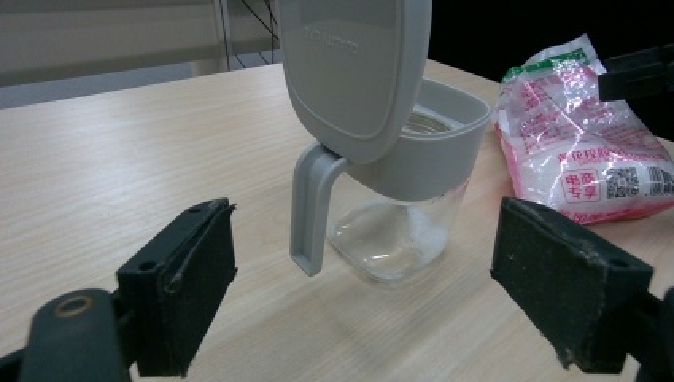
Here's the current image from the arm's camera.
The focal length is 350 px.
For this image, determine the depth of the point at (652, 225). Use inches.
Answer: 10.5
For this image, determine the depth of the point at (628, 150). Use inches.
Answer: 10.0
For this image, determine the depth of the point at (326, 172). Use inches.
Answer: 6.1
